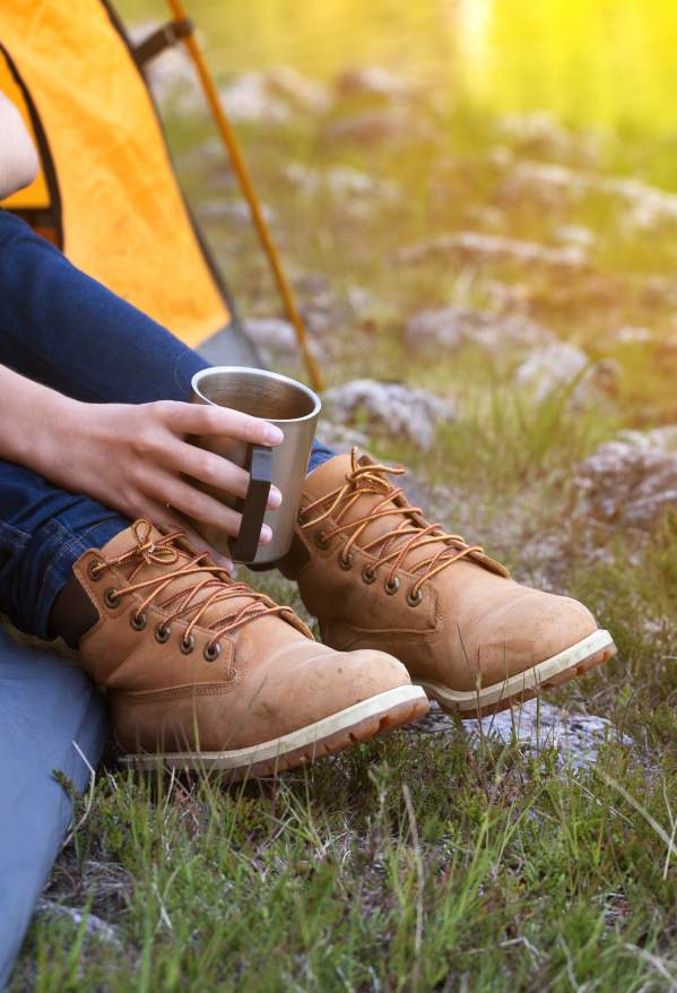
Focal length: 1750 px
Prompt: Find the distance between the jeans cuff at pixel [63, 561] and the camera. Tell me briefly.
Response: 118.0 cm.

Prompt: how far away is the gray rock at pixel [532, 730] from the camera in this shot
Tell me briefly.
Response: Around 128.6 cm.

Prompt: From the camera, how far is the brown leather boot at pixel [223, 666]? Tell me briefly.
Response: It's roughly 117.0 cm from the lens.

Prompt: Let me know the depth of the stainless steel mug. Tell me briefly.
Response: It's about 115.6 cm away.

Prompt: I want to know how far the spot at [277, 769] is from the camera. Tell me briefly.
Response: It's 113.7 cm away.

